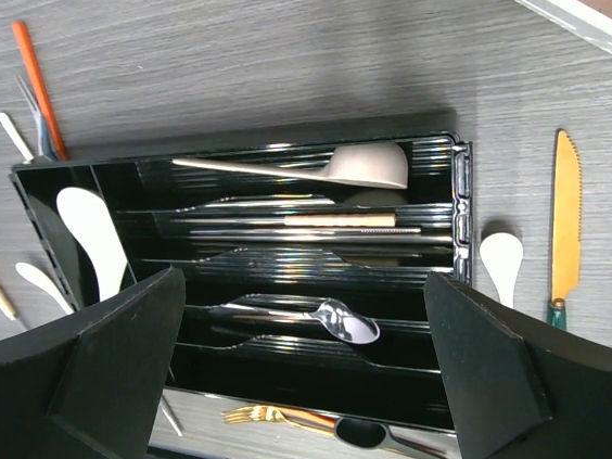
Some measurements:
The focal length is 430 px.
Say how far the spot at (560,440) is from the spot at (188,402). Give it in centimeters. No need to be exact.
47cm
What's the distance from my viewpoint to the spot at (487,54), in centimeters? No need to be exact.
23cm
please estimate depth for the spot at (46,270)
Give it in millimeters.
447mm
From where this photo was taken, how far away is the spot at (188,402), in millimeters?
474mm
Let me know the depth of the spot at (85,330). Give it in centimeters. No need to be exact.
9cm
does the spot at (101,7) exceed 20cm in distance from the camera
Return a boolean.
True
